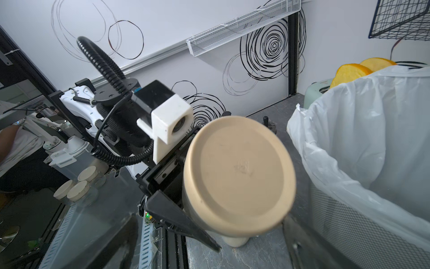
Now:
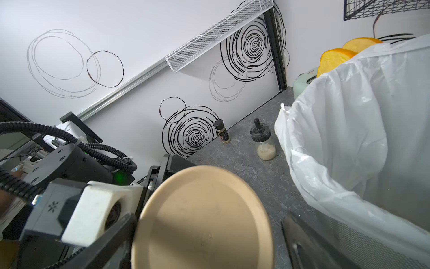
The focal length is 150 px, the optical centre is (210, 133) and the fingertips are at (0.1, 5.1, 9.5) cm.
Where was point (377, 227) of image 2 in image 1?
[373, 208]
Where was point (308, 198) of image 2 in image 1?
[318, 182]
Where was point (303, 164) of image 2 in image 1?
[316, 155]
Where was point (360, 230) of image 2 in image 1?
[357, 210]
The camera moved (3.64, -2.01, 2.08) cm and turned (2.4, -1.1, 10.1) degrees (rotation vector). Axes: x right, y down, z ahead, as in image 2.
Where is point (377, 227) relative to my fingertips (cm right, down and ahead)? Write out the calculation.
Same point in image 1: (373, 208)
Lens distortion: small
Without the rotation = (373, 208) rotated by (-2.4, 1.1, -10.1) degrees = (394, 186)
Disparity in y = 186 - 227 = -41 px
Pixels from centre = 186 - 133 = 53 px
Depth = (focal length * move down - pixels from centre * move ahead) / disparity = (150 * (-2.01) - 53 * 2.08) / (-41) = (-301.5 - 110.24) / (-41) = -411.74 / (-41) = 10.0 cm
Right of the camera ~ 11.1 cm
Down from the camera ~ 5.8 cm
Offset = (right, down, depth) - fingertips = (11.1, 5.8, 10.0) - (0.1, 5.1, 9.5) = (11.0, 0.7, 0.5) cm
Would the fingertips close on that exact spot? no
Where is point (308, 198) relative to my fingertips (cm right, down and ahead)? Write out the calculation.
Same point in image 1: (318, 182)
Lens distortion: small
Without the rotation = (318, 182) rotated by (-2.4, 1.1, -10.1) degrees = (331, 169)
Disparity in y = 169 - 198 = -29 px
Pixels from centre = 169 - 133 = 36 px
Depth = (focal length * move down - pixels from centre * move ahead) / disparity = (150 * (-2.01) - 36 * 2.08) / (-29) = (-301.5 - 74.88) / (-29) = -376.38 / (-29) = 13.0 cm
Right of the camera ~ 8.5 cm
Down from the camera ~ 5.2 cm
Offset = (right, down, depth) - fingertips = (8.5, 5.2, 13.0) - (0.1, 5.1, 9.5) = (8.4, 0.1, 3.5) cm
Would the fingertips close on that exact spot? no
